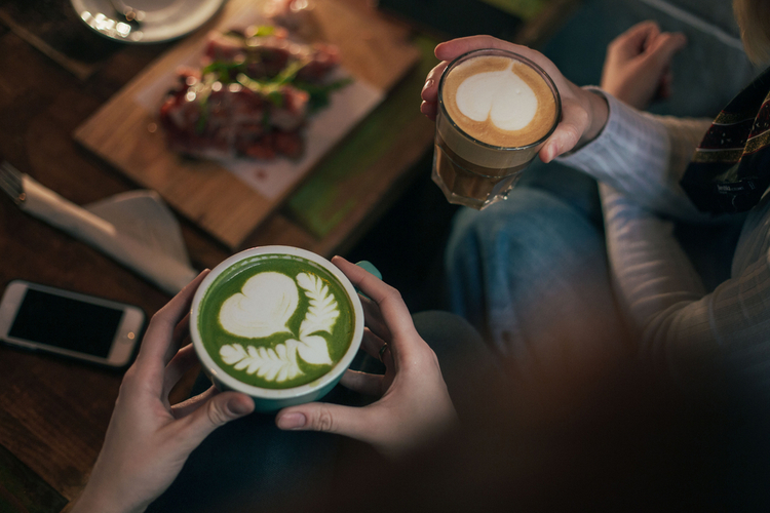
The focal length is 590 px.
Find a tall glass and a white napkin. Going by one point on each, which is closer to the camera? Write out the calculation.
Tall glass: pixel (477, 157), depth ~ 37.9 cm
White napkin: pixel (120, 230), depth ~ 48.0 cm
Comparison: 37.9 < 48.0
Answer: tall glass
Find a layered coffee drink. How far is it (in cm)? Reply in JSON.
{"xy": [491, 123], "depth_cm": 37.1}
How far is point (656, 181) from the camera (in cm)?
47.1
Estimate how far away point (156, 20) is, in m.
0.571
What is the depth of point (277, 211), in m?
0.539
